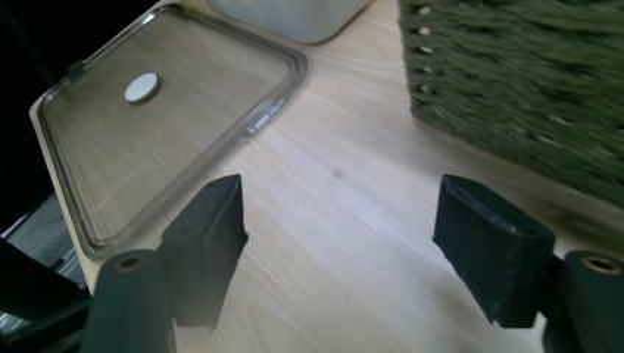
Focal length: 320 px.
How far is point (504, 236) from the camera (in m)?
0.069
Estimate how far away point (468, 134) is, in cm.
15.3
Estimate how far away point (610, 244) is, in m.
0.117
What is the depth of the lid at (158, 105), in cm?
27.2
